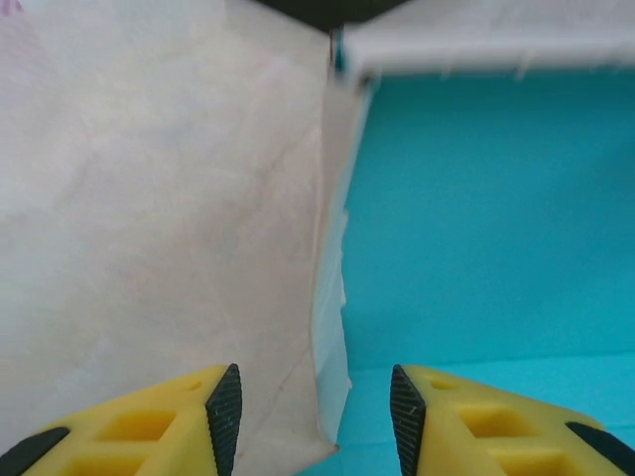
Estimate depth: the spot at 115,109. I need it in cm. 27.7cm
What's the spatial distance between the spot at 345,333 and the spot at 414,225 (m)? 0.057m
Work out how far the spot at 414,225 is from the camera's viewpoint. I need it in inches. 4.3in
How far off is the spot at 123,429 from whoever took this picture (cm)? 6.8cm
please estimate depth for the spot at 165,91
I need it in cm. 29.0cm
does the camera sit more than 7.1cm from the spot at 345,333 yes
